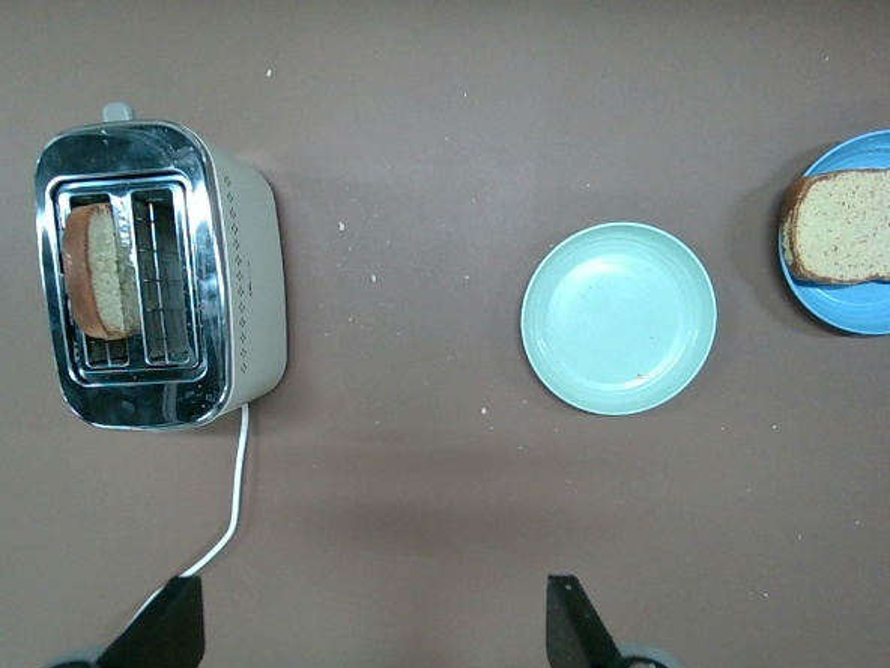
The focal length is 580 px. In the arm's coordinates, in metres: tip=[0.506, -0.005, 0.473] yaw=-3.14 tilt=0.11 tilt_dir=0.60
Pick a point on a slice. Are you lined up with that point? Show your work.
Slice: pixel (99, 271)
Going straight down, the gripper lands at: (444, 359)
Offset right in the image ~ -0.246 m
Offset up in the image ~ 0.095 m
Image right, in the arm's axes = (cos(yaw), sin(yaw)) = (cos(-3.14), sin(-3.14)) = (-1.000, -0.002)
Image up, in the arm's axes = (-sin(yaw), cos(yaw)) = (0.002, -1.000)
Move = offset right * image right + offset up * image up = -0.246 * (-1.000, -0.002) + 0.095 * (0.002, -1.000) = (0.246, -0.095) m
Target = tip + move = (0.506, -0.005) + (0.246, -0.095) = (0.752, -0.100) m
Length of the move = sqrt(0.246**2 + (-0.095)**2) = 0.264 m
Lined up (within 0.02 m)? 0.264 >= 0.02, so no
